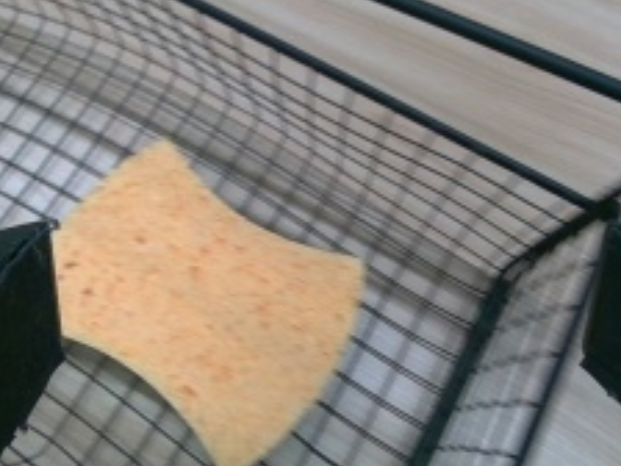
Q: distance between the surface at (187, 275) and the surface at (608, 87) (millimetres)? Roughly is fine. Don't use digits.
one hundred twenty-nine millimetres
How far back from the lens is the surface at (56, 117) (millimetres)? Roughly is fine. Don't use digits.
two hundred thirty-eight millimetres
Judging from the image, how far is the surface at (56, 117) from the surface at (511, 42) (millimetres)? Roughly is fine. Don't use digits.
one hundred eighty-seven millimetres
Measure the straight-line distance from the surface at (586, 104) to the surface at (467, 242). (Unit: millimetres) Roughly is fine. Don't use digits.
eighty-four millimetres
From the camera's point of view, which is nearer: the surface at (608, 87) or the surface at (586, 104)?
the surface at (608, 87)
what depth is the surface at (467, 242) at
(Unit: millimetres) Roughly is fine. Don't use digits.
two hundred thirty millimetres
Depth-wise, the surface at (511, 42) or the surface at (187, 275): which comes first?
the surface at (511, 42)
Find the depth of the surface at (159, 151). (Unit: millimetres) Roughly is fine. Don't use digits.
two hundred eight millimetres
